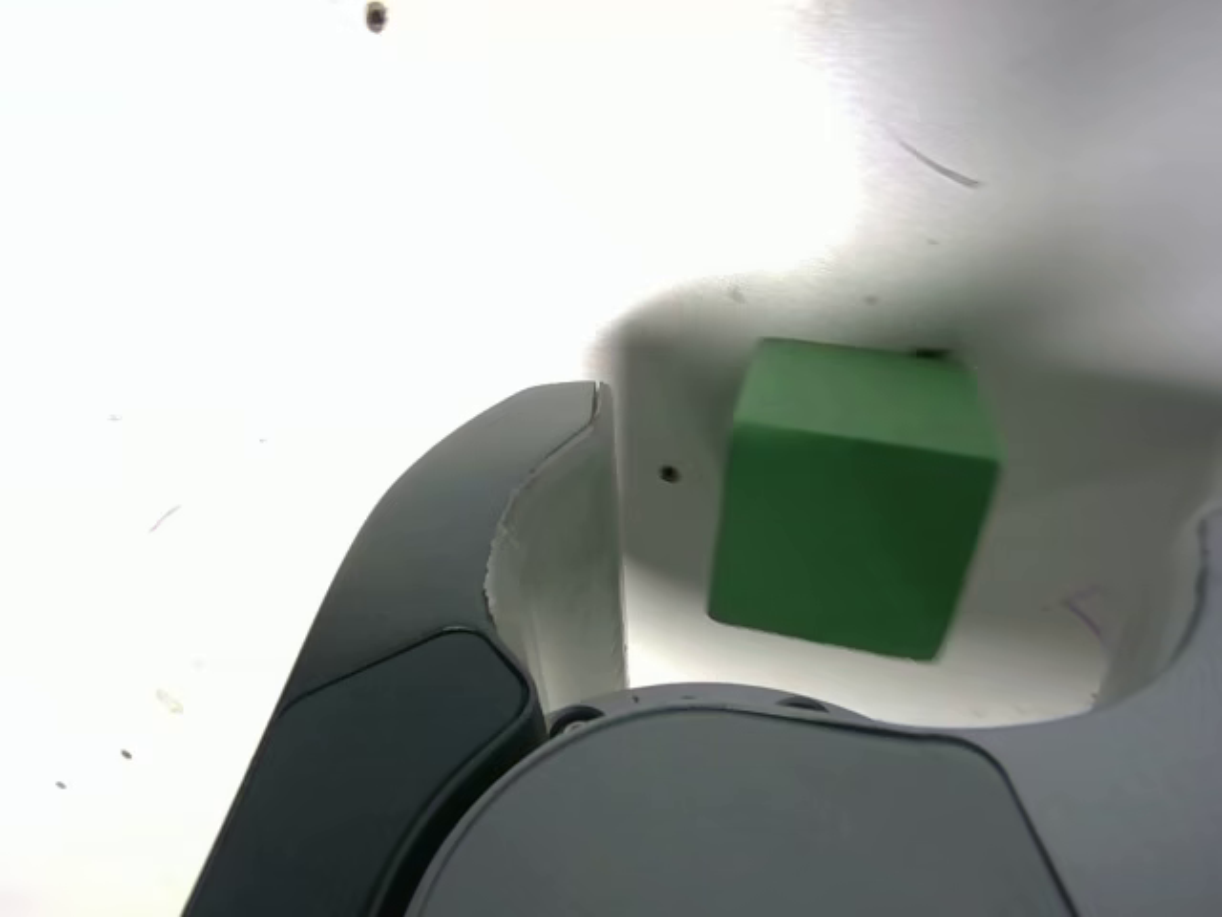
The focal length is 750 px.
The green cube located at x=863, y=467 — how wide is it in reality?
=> 3.8 cm.
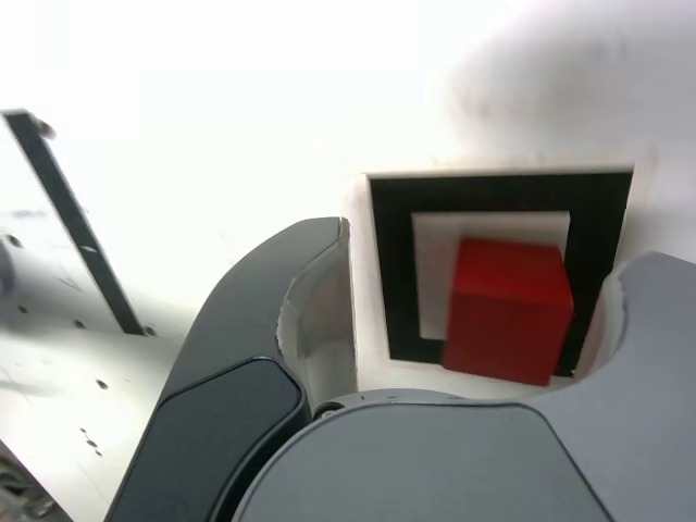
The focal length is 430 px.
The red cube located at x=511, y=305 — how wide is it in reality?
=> 4.1 cm.
